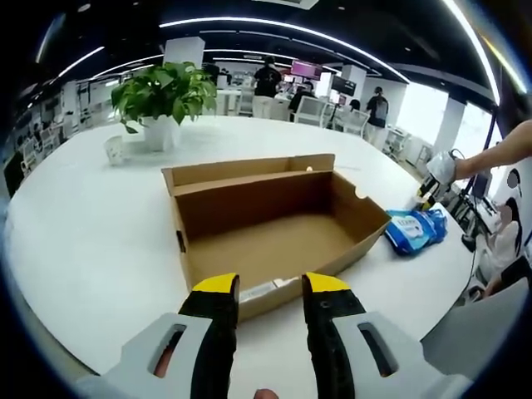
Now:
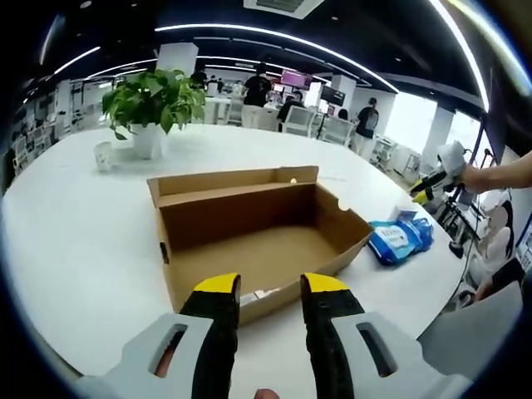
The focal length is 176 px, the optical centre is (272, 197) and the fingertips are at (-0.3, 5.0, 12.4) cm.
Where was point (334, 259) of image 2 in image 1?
[351, 249]
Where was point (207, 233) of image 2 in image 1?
[222, 221]
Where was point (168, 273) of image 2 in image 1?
[184, 262]
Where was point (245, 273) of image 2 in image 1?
[260, 264]
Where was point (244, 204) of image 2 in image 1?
[260, 192]
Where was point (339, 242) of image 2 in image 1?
[356, 231]
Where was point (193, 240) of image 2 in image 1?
[209, 228]
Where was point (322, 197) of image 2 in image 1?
[338, 185]
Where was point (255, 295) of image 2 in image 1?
[274, 284]
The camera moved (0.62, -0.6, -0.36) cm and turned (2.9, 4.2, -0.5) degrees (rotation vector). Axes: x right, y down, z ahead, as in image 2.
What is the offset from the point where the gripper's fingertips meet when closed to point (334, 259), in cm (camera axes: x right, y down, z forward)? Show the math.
Match in image 1: (351, 249)
Lens distortion: small
Without the rotation = (351, 249) rotated by (-2.9, -4.2, 0.5) degrees = (337, 258)
Parallax in x = 337 - 334 = 3 px, too small to triangulate
Depth ≈ 20.1 cm
Right of the camera ≈ 7.7 cm
Down from the camera ≈ 7.7 cm
Offset = (right, down, depth) - fingertips = (7.7, 7.7, 20.1) - (-0.3, 5.0, 12.4) = (8.0, 2.7, 7.7) cm
Would closing now pinch that exact spot? no
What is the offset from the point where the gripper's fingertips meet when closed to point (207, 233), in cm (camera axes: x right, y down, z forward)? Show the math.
Match in image 1: (222, 221)
Lens distortion: small
Without the rotation = (222, 221) rotated by (-2.9, -4.2, 0.5) degrees = (207, 230)
Parallax in y = 230 - 233 = -3 px, too small to triangulate
Depth ≈ 26.3 cm
Right of the camera ≈ -10.4 cm
Down from the camera ≈ 5.6 cm
Offset = (right, down, depth) - fingertips = (-10.4, 5.6, 26.3) - (-0.3, 5.0, 12.4) = (-10.1, 0.6, 13.9) cm
Would closing now pinch that exact spot? no
